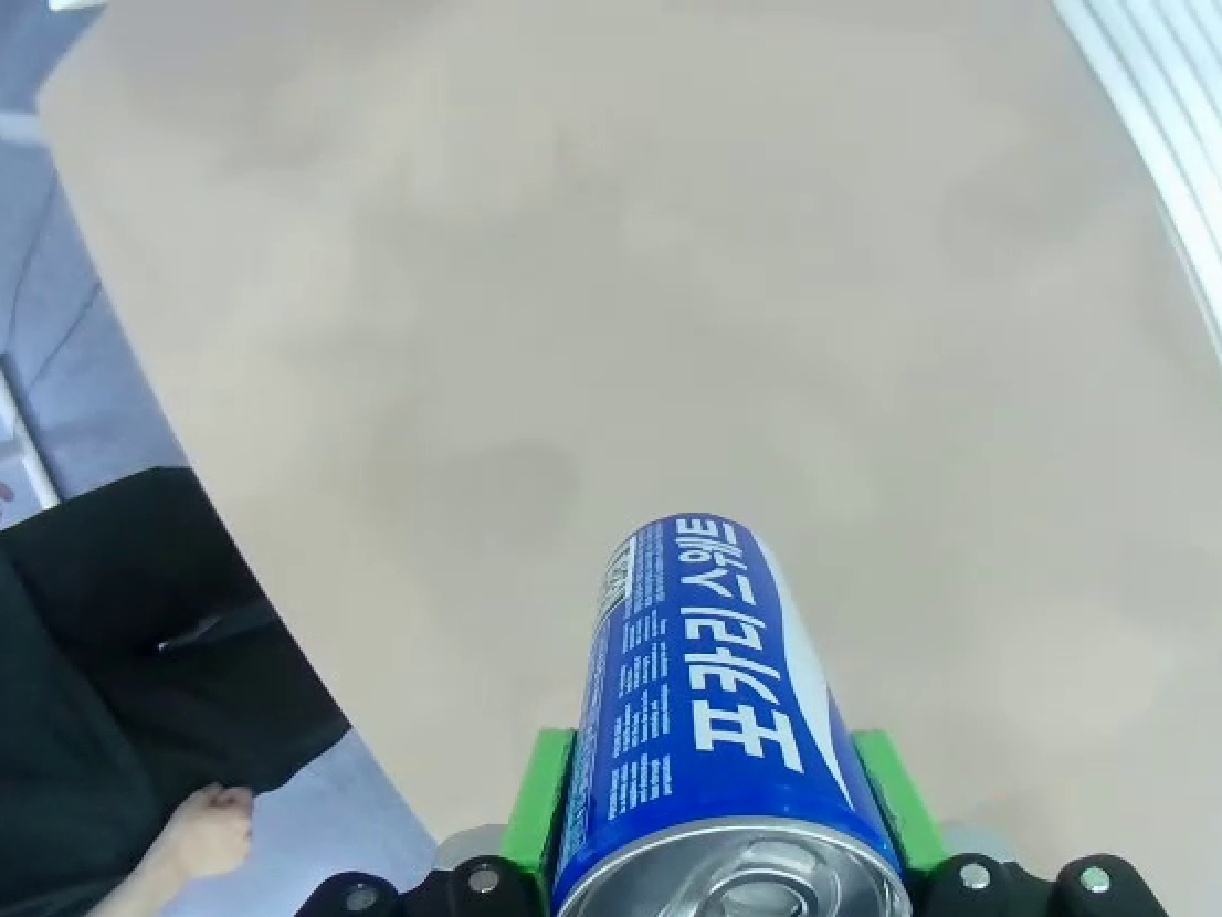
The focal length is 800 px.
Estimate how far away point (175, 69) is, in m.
0.403
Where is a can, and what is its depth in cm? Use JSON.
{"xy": [730, 896], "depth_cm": 10.1}
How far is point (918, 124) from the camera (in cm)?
36.3
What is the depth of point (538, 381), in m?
0.432
